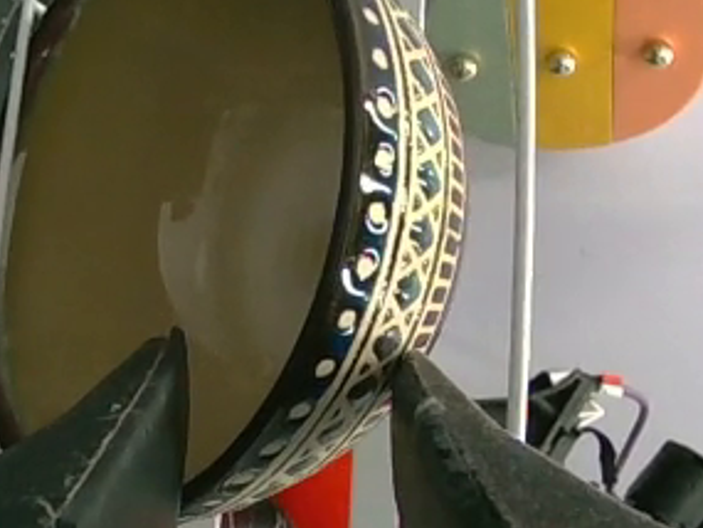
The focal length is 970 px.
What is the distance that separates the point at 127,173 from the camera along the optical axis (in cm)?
20.0

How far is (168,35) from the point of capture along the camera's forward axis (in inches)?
7.64

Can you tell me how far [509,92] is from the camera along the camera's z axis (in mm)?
823

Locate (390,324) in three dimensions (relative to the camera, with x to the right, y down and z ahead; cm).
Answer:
(0.6, 0.9, 14.0)

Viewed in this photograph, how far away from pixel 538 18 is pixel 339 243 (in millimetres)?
671

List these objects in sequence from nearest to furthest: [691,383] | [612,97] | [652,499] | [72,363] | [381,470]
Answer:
1. [72,363]
2. [381,470]
3. [652,499]
4. [612,97]
5. [691,383]

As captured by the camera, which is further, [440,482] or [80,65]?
[80,65]

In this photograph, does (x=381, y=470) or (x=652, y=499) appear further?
(x=652, y=499)

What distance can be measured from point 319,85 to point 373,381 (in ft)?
0.203

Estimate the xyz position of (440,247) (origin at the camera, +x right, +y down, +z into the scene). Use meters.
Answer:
(0.013, -0.002, 0.147)

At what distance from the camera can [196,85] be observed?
0.196 meters

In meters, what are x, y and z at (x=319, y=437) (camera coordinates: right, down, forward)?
(-0.005, 0.026, 0.144)

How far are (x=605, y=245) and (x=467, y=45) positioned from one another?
27.2 centimetres

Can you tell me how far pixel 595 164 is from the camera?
0.967 meters

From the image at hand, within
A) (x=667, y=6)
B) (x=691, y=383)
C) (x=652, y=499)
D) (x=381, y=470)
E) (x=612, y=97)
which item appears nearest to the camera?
(x=381, y=470)

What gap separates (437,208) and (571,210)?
33.19 inches

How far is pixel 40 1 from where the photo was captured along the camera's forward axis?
283mm

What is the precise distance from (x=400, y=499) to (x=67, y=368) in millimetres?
88

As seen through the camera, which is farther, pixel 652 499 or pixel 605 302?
pixel 605 302

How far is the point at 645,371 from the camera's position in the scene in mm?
919

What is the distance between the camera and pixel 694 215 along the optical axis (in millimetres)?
936

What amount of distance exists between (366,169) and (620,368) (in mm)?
838

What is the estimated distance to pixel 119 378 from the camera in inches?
4.82
